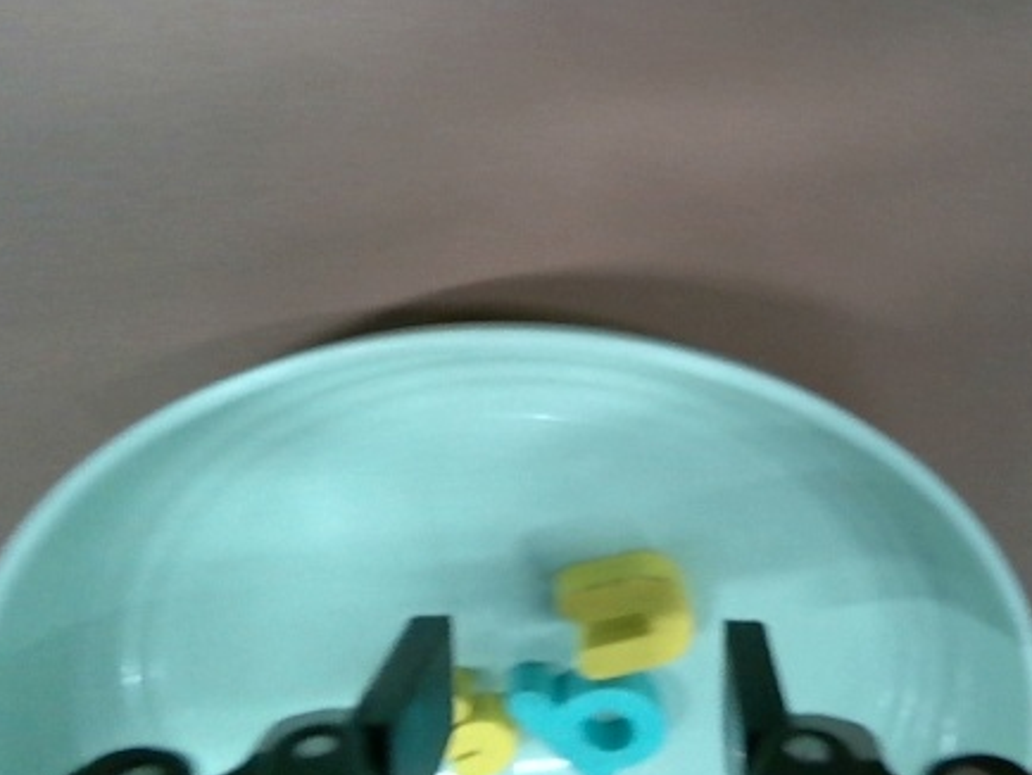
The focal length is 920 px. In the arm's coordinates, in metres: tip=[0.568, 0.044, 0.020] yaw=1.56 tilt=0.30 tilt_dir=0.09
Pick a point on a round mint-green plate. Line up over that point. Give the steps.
Round mint-green plate: pixel (215, 581)
Where the gripper would land: (593, 618)
Error right in the image ≈ -0.072 m
Error up in the image ≈ 0.008 m
Image right, in the arm's axes = (cos(yaw), sin(yaw)) = (cos(1.56), sin(1.56)) = (0.011, 1.000)
Image up, in the arm's axes = (-sin(yaw), cos(yaw)) = (-1.000, 0.011)
Move = error right × image right + error up × image up = -0.072 × (0.011, 1.000) + 0.008 × (-1.000, 0.011) = (-0.009, -0.072) m
Target = tip + move = (0.568, 0.044) + (-0.009, -0.072) = (0.559, -0.028) m
Distance to move = √((-0.009)² + (-0.072)²) = 0.073 m
Lined up already (within 0.02 m)? 0.073 ≥ 0.02, so no
